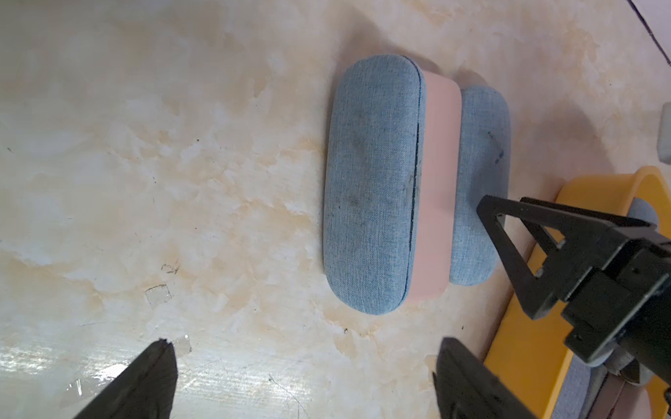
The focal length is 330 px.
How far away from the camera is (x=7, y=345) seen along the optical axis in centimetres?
14.9

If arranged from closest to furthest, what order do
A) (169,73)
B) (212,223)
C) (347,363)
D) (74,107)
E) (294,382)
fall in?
(74,107) → (169,73) → (212,223) → (294,382) → (347,363)

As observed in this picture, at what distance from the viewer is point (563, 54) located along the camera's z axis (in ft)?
1.26

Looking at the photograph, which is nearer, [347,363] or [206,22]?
[206,22]

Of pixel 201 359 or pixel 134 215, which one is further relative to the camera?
pixel 201 359

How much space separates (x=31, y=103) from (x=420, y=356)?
1.064ft

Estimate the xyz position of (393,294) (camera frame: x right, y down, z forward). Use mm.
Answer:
(33, 47, 207)

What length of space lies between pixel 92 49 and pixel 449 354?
20.1cm

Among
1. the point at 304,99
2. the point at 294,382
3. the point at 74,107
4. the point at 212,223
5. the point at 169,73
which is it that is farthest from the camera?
the point at 294,382

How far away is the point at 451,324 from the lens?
1.077 ft

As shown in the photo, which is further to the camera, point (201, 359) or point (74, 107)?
point (201, 359)

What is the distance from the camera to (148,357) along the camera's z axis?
83 millimetres

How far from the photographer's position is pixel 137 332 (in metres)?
0.18

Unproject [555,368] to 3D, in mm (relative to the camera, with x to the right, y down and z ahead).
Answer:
(176, 119, 300)

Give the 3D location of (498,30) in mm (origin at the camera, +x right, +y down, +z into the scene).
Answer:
(154, -162, 321)

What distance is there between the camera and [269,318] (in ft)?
0.74

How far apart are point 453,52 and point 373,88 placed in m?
0.14

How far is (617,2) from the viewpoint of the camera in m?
0.44

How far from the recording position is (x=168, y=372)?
3.42 inches

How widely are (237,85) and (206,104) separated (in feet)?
0.07

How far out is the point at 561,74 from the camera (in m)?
0.39

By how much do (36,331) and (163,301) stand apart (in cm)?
6.0

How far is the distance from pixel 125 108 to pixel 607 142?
549 mm
